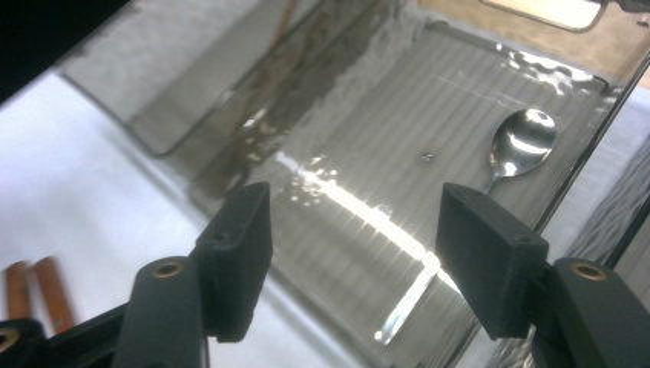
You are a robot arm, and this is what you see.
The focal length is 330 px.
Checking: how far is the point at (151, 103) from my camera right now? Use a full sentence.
The point at (151, 103) appears at a camera distance of 33.1 cm.
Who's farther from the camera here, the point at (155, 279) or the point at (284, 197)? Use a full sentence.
In this photo, of the point at (155, 279) and the point at (284, 197), the more distant one is the point at (284, 197).
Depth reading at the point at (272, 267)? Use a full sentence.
The point at (272, 267) lies at roughly 23.5 cm from the camera.
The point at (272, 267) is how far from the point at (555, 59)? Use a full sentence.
The estimated distance from the point at (272, 267) to the point at (555, 59) is 27.1 cm.
